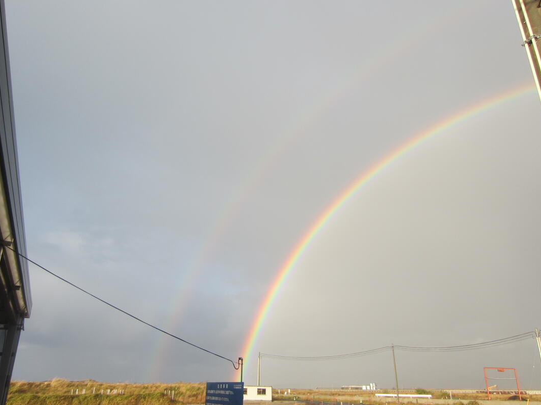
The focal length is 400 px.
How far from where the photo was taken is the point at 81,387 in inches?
2633

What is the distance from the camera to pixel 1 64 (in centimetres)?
751

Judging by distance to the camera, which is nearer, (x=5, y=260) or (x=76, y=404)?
(x=5, y=260)

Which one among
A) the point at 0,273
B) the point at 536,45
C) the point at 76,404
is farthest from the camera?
the point at 76,404

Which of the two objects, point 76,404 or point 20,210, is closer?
point 20,210

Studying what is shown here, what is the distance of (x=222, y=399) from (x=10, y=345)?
1889 centimetres

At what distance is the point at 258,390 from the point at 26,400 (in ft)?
118

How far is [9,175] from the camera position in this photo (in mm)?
10647

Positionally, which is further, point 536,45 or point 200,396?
point 200,396

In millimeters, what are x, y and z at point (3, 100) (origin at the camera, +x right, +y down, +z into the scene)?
(-5669, -2162, 8362)

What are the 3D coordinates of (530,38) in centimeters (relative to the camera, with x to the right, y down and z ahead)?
(518, -329, 814)

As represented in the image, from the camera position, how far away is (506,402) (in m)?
51.4

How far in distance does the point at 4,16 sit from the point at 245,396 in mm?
69903

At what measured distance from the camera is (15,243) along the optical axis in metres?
14.6

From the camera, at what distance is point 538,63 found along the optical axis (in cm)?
785

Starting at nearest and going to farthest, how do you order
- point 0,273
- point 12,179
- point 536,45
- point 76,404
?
point 536,45 → point 12,179 → point 0,273 → point 76,404

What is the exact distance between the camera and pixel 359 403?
190 ft

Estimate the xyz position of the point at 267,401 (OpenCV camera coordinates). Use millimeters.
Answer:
(-514, 32139, 64696)

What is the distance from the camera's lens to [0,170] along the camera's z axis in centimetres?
1001

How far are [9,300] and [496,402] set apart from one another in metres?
56.5

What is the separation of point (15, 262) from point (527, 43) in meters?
19.1

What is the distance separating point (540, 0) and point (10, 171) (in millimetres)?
13194

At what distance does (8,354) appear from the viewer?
27.7 meters
